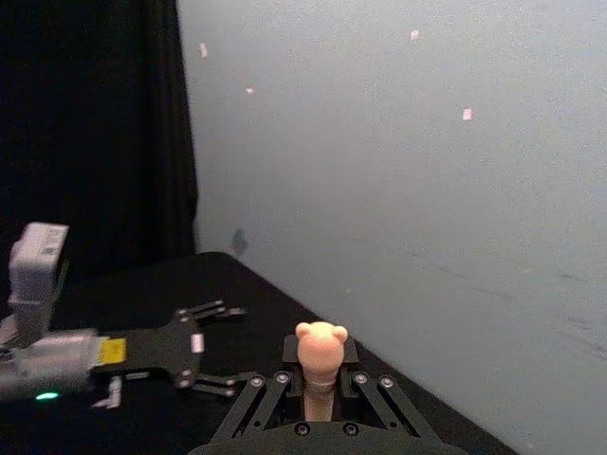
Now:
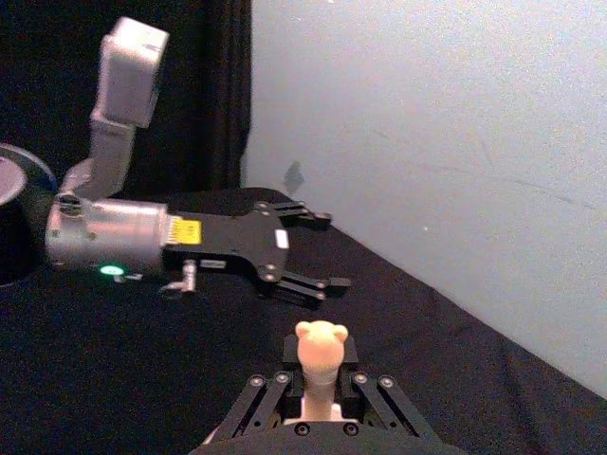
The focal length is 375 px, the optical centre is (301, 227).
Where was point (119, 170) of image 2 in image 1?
[41, 325]
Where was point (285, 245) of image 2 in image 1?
[200, 349]
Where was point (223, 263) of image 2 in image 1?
[146, 374]
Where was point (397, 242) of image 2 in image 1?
[329, 302]
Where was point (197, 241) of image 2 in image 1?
[122, 358]
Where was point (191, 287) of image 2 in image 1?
[116, 403]
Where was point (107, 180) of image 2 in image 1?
[32, 331]
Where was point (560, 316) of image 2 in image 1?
[457, 366]
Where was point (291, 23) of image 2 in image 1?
[221, 106]
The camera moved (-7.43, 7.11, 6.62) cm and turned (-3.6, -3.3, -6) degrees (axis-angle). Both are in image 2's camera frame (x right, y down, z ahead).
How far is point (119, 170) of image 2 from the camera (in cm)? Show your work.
Same point in image 1: (41, 325)
Lens distortion: small
With the camera's turn undone = (41, 325) rotated by (3.6, 3.3, 6) degrees = (67, 272)
Shift in y = 272 − 170 = 102 px
Pixels from centre = 272 − 227 = 45 px
Depth = (focal length × move down − pixels from centre × move ahead) ÷ shift = (375 × 7.11 − 45 × 6.62) ÷ 102 = (2666.25 − 297.9) ÷ 102 = 2368.35 ÷ 102 = 23.2 cm
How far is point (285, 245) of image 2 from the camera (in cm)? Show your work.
Same point in image 1: (200, 349)
Lens distortion: small
With the camera's turn undone = (200, 349) rotated by (3.6, 3.3, 6) degrees = (214, 312)
Shift in x = 214 − 285 = -71 px
Pixels from centre = 214 − 301 = -87 px
Depth = (focal length × move right − pixels from centre × move ahead) ÷ shift = (375 × (-7.43) − (-87) × 6.62) ÷ (-71) = (-2786.25 − (-575.94)) ÷ (-71) = -2210.31 ÷ (-71) = 31.1 cm
